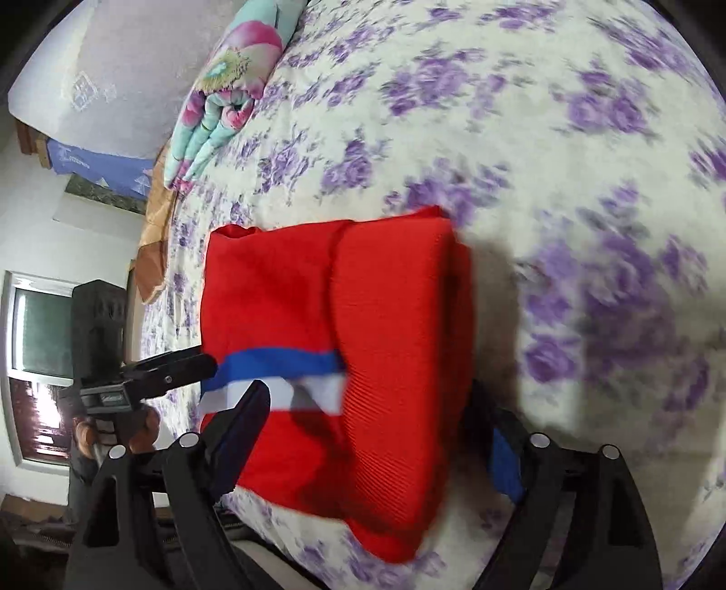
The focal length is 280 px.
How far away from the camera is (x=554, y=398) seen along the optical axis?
0.244 ft

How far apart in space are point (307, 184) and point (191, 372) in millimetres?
165

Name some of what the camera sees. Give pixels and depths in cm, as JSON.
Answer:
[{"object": "rolled flowered quilt", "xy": [227, 91], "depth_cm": 27.5}]

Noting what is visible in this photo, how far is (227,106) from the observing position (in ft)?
1.018

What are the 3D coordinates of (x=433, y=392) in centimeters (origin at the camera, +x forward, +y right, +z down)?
(8.0, 2.1, 2.5)

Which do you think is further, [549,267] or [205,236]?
[205,236]

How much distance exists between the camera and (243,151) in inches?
11.28

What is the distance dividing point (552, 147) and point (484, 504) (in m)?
0.145

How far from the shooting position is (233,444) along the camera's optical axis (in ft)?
0.249

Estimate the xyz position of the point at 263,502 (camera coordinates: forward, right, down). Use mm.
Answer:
(176, -82, 157)

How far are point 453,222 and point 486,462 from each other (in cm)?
9.5

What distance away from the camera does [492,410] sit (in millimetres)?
82

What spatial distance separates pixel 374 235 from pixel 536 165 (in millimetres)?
74

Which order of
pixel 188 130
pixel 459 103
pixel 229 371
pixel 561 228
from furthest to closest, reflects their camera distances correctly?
pixel 188 130, pixel 229 371, pixel 459 103, pixel 561 228

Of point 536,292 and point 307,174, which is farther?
point 307,174

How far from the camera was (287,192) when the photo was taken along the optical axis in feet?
0.704

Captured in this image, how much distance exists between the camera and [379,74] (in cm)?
15.9

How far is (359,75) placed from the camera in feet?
0.575
